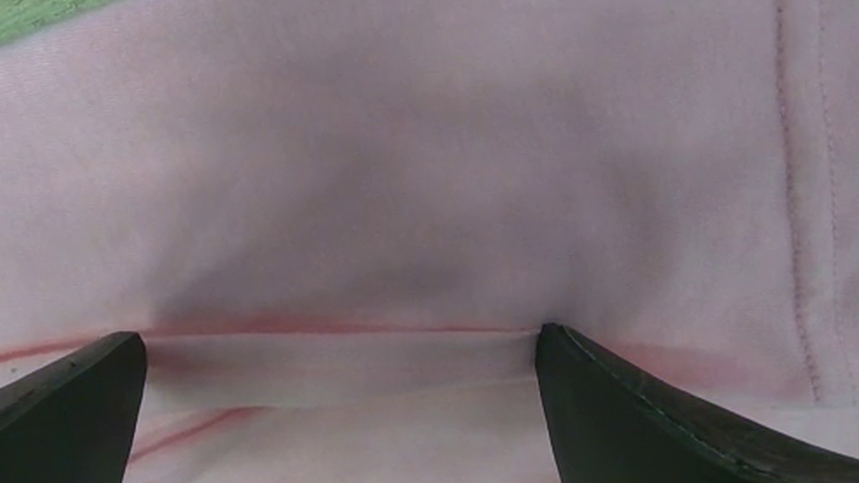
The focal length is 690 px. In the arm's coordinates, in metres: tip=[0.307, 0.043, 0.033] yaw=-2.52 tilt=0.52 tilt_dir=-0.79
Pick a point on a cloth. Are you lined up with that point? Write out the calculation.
Cloth: at (593, 89)
Where the gripper would land: (341, 332)
Gap right in the picture ≈ 0.051 m
Gap up in the picture ≈ 0.054 m
Picture right, in the arm's axes = (cos(yaw), sin(yaw)) = (cos(-2.52), sin(-2.52)) = (-0.813, -0.582)
Picture up, in the arm's axes = (-sin(yaw), cos(yaw)) = (0.582, -0.813)
Move = gap right × picture right + gap up × picture up = 0.051 × (-0.813, -0.582) + 0.054 × (0.582, -0.813) = (-0.010, -0.074) m
New position = tip + move = (0.307, 0.043) + (-0.010, -0.074) = (0.297, -0.031) m
Length of the move = √((-0.010)² + (-0.074)²) = 0.075 m
Lined up (within 0.02 m)? 0.075 ≥ 0.02, so no
